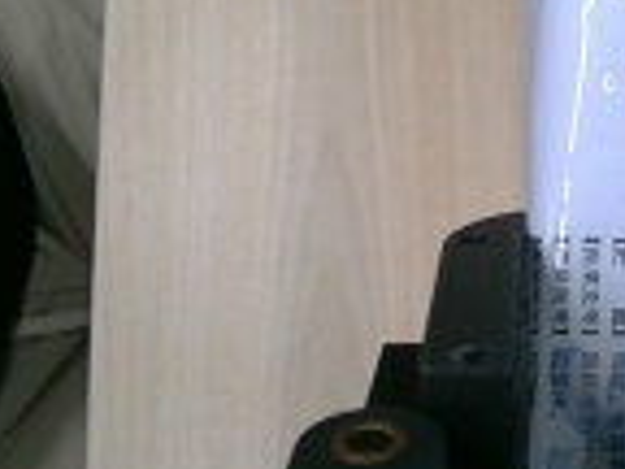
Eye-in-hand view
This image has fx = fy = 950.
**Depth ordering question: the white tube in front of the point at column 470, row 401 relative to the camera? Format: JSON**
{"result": false}

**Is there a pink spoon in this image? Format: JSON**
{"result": false}

